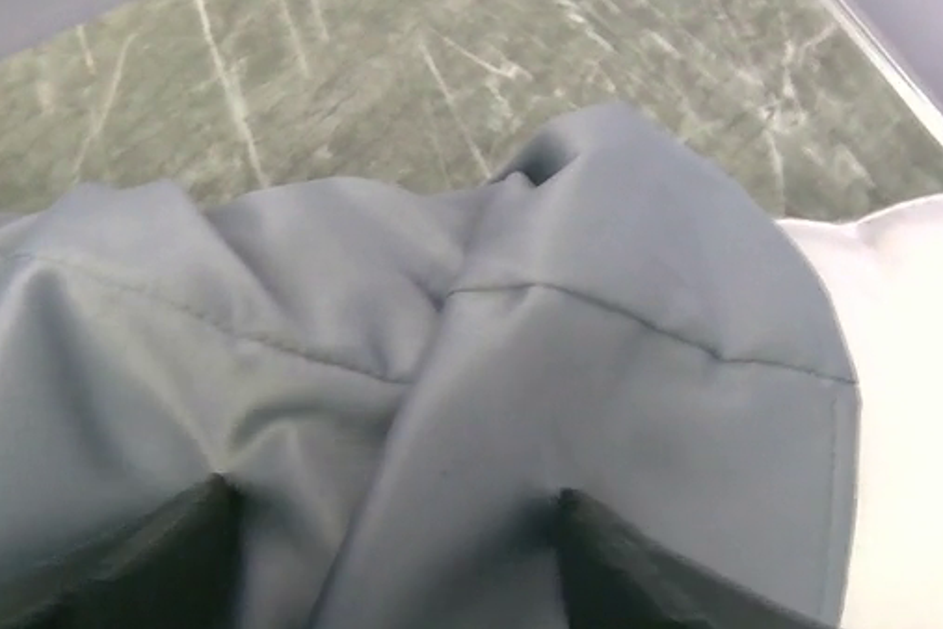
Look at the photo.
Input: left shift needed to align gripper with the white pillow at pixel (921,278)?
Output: No
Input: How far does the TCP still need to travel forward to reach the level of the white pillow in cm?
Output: 7.9 centimeters more.
